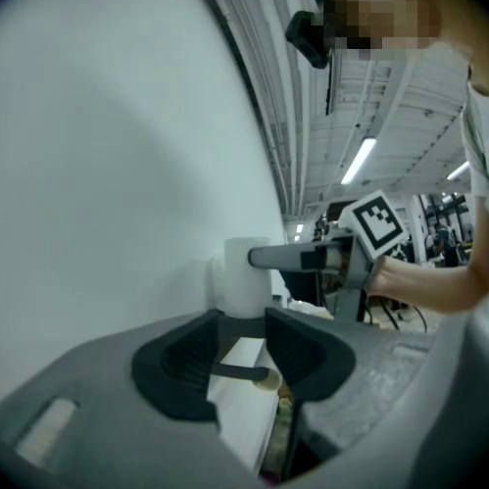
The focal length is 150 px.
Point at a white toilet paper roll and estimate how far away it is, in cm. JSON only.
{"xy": [246, 285], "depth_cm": 16.3}
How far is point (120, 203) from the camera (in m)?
0.09
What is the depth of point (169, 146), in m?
0.14
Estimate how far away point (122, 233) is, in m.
0.09
